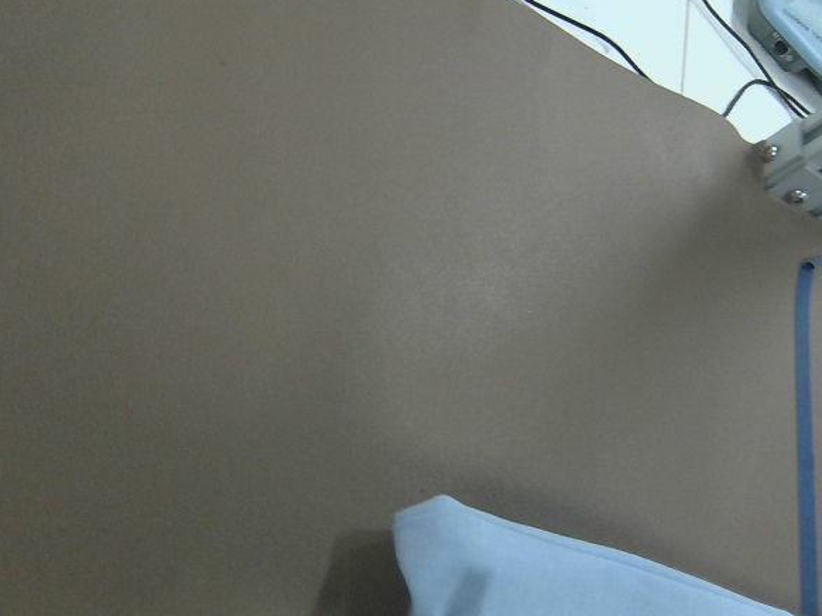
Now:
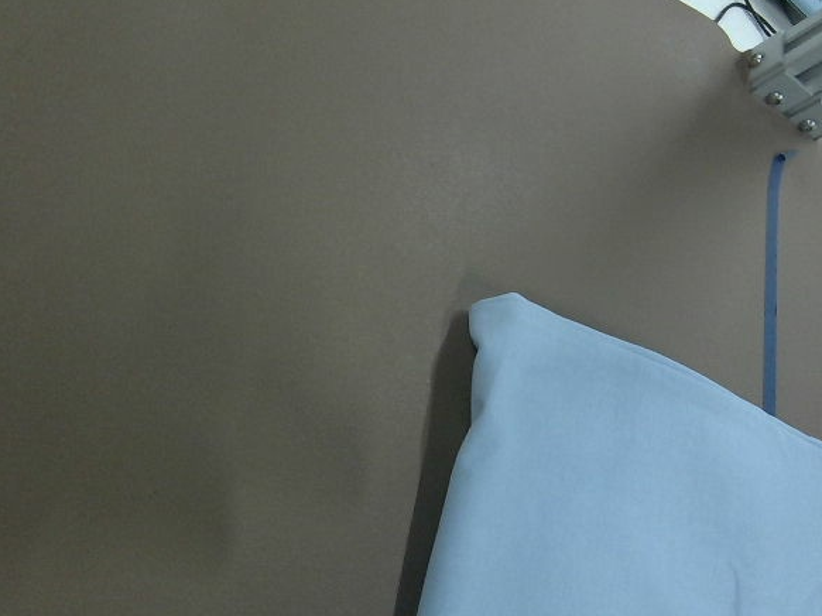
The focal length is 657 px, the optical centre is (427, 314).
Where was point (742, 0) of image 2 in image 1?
[763, 76]
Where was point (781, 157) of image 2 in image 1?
[810, 266]
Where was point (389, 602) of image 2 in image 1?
out of view
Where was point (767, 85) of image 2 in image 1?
[786, 182]
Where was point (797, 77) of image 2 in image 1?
[821, 171]
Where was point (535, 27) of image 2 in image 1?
[488, 135]
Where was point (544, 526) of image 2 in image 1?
out of view
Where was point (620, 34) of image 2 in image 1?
[598, 135]
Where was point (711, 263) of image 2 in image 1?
[722, 410]
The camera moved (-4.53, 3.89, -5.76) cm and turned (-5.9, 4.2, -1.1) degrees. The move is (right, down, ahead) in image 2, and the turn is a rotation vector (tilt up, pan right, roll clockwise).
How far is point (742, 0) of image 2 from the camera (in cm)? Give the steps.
Same point in image 1: (763, 76)
Lens distortion: small
With the camera's turn undone = (763, 76) rotated by (5.9, -4.2, 1.1) degrees = (722, 12)
Disparity in x = 722 - 742 = -20 px
Pixels from centre = 722 - 427 = 295 px
Depth = (focal length * move right - pixels from centre * move ahead) / disparity = (657 * (-4.53) - 295 * (-5.76)) / (-20) = (-2976.21 - (-1699.2)) / (-20) = -1277.01 / (-20) = 63.9 cm
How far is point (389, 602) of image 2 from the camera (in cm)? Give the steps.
Same point in image 1: out of view, so can't triangulate
Depth ≈ 20.9 cm
